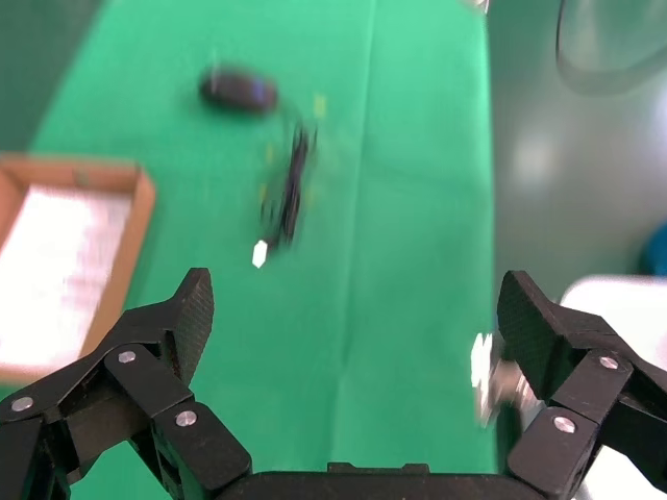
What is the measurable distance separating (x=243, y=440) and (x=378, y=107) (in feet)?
1.37

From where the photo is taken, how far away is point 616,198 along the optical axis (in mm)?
536

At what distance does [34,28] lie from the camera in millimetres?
661

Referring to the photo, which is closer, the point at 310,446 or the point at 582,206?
the point at 310,446

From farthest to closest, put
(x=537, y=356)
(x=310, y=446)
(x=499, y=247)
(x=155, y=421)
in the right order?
(x=499, y=247)
(x=310, y=446)
(x=537, y=356)
(x=155, y=421)

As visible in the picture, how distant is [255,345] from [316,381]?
70mm

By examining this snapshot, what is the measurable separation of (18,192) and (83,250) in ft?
0.39

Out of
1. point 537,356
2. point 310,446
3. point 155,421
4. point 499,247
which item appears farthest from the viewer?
point 499,247

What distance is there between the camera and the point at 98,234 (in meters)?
0.50

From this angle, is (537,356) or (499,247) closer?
(537,356)

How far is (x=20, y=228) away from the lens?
0.51 metres

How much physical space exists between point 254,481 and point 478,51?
66.5 cm

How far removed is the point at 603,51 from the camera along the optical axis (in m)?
0.65

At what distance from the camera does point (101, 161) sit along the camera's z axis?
55.0cm

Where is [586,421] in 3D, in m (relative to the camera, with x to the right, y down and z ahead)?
(0.049, 0.033, 0.087)

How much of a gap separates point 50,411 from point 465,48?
0.66 meters

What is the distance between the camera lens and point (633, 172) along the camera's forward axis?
553 millimetres

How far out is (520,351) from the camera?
14.4 centimetres

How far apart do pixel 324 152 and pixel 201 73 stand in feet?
0.70

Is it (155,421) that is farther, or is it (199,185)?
(199,185)

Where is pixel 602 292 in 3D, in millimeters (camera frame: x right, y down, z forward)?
(279, 44, 466)

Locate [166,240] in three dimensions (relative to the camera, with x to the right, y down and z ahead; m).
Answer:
(-0.186, -0.011, 0.502)

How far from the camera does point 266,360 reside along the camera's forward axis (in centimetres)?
44.4
